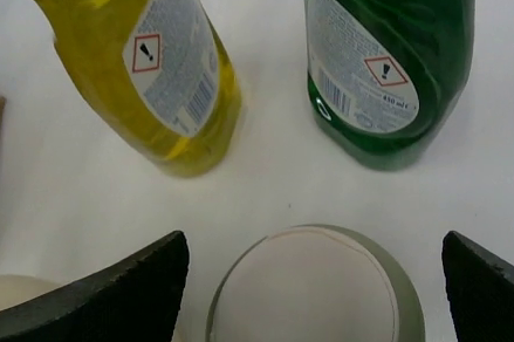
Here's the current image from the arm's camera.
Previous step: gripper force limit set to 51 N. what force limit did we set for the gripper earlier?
51 N
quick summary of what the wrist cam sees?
A yellow bottle and a green bottle with warning labels stand on a white surface, with a round pale-topped object between two black gripper fingers in front.
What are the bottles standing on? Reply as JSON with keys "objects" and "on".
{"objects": "bottles", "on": "white surface"}
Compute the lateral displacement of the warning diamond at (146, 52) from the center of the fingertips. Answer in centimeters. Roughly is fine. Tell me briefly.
From here, 7 cm left.
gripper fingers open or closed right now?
open
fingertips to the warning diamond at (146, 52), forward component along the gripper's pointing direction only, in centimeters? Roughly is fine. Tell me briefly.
Approximately 9 cm.
